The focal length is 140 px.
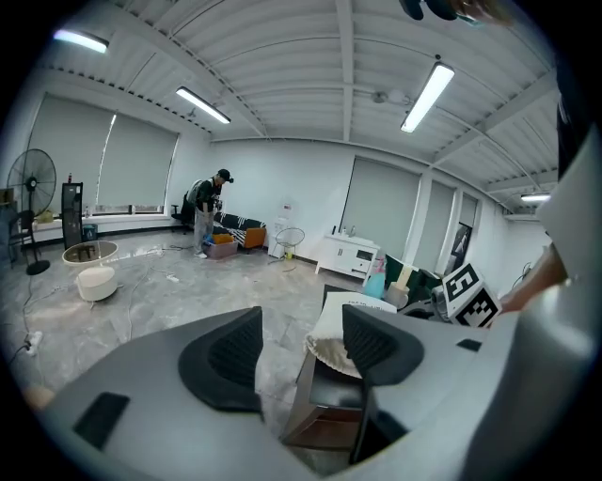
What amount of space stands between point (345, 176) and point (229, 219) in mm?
2916

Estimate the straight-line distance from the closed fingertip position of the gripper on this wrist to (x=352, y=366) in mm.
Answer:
254

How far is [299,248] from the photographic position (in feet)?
10.128

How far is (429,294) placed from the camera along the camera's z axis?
0.419 m

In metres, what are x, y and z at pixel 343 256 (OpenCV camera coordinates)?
(0.745, 0.309, 2.430)

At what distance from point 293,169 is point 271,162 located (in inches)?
22.76

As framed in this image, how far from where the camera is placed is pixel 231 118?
7.784 feet

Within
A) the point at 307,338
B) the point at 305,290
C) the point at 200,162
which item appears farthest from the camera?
the point at 200,162

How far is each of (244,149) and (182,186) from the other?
1.938m

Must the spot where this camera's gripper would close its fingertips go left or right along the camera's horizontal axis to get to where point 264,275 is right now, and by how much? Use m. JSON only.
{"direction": "left", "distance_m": 0.563}

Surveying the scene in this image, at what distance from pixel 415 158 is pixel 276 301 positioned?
3.461 metres

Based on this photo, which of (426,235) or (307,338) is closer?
(307,338)

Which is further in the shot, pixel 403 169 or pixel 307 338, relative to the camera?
pixel 403 169

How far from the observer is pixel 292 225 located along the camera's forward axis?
3.066 meters

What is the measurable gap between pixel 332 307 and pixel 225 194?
3.922 meters

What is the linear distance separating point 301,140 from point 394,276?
335.6cm

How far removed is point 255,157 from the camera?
307.9 centimetres

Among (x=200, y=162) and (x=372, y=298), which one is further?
(x=200, y=162)

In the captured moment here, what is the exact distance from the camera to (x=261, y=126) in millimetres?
2503

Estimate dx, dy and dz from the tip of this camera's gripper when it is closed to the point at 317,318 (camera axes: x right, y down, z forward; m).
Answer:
(0.161, 0.782, 1.275)

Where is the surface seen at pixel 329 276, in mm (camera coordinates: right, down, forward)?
(522, 692, 2552)

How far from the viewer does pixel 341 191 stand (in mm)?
2770

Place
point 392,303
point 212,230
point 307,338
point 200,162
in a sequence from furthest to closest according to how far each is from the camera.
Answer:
point 200,162 → point 212,230 → point 392,303 → point 307,338

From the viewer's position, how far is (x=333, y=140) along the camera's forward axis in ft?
8.028

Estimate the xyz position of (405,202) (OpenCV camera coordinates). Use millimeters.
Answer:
(2210, -787, 2562)

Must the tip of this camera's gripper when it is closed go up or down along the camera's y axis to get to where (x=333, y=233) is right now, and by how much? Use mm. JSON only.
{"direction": "up", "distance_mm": 173}

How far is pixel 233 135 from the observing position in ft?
9.887
